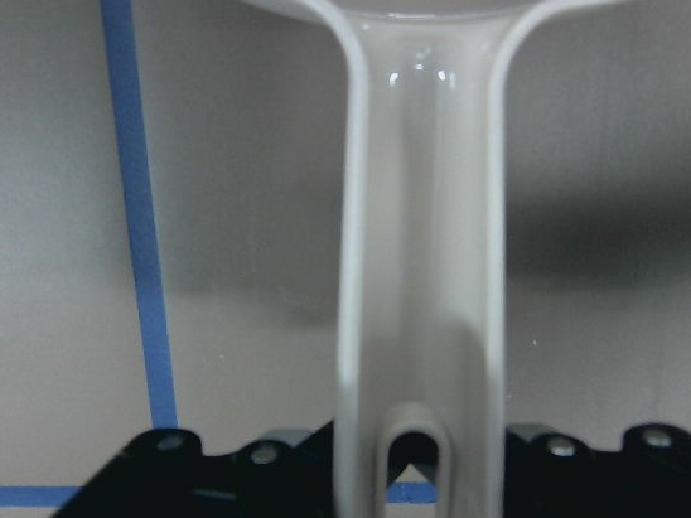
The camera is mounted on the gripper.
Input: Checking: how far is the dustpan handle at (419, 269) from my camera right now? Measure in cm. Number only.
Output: 16.0
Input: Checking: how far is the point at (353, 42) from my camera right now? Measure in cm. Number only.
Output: 15.7
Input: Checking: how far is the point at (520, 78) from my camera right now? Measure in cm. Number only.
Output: 19.1
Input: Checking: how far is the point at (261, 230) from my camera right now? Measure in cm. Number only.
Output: 20.6
